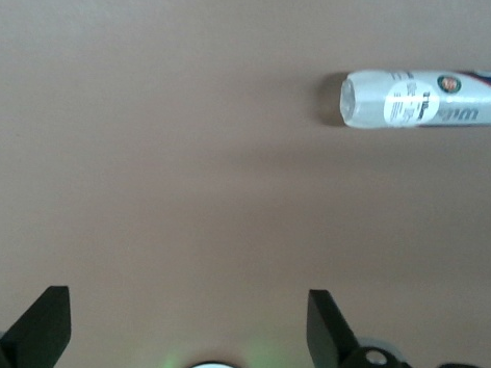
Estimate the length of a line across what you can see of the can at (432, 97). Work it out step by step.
Real span ≈ 6.9 cm
Edges: (432, 71), (432, 125)
Span in pixels = 125 − 71 = 54 px
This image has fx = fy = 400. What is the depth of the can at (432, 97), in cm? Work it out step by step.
Distance from the camera = focal length × real span ÷ span in pixels = 400 × 6.9 ÷ 54 = 51.1 cm
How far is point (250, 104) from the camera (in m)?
0.57
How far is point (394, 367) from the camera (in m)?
0.10
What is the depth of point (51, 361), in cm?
13.2
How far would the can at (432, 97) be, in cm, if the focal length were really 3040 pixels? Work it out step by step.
Distance from the camera = focal length × real span ÷ span in pixels = 3040 × 6.9 ÷ 54 = 388.4 cm
